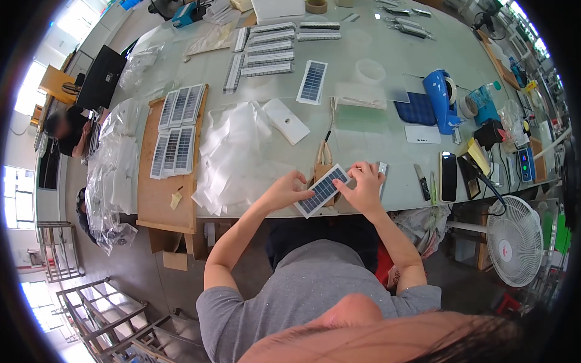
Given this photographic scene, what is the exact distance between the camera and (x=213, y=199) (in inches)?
18.14

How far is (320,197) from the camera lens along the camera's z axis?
1.470ft

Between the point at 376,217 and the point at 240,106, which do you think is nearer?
the point at 376,217

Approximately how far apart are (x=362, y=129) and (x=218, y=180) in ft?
1.373

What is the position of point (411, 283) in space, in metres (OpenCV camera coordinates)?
(0.273, 0.230, 0.312)

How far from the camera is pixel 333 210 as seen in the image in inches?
19.02

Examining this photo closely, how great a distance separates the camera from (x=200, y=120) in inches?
20.72

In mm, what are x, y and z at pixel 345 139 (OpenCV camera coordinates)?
(152, -116, 501)

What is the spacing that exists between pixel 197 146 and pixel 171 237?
2.933 ft

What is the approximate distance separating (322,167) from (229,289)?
1.145ft

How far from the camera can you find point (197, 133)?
1.720 ft

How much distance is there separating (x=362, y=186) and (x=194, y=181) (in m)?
0.458

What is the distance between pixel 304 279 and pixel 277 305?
0.244 feet

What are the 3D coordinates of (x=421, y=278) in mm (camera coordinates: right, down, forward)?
(306, 226, 315)

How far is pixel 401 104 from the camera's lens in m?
0.496

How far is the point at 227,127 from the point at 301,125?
0.677 feet

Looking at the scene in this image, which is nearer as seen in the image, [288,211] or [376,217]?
[376,217]

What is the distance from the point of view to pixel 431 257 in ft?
3.782

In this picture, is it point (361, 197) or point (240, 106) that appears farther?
point (240, 106)

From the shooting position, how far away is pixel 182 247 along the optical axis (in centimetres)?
107.4

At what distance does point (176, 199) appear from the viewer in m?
0.507
